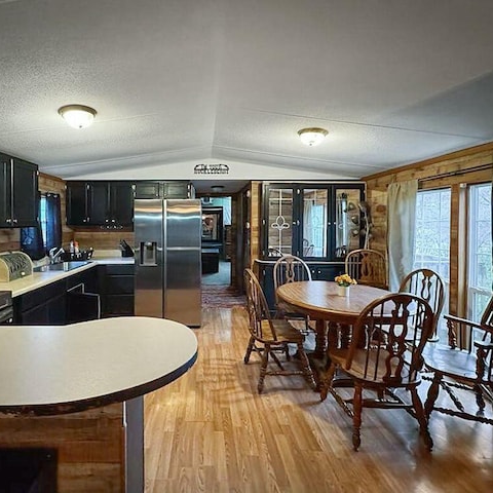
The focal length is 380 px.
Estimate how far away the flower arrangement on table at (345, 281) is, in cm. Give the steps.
Edges: (334, 281), (356, 281)
True size ≈ 18.4 cm
Size in the image = 356 - 334 = 22 px
Distance from the camera = focal length · true size / size in the image = 380 · 18.4 / 22 = 317.8 cm
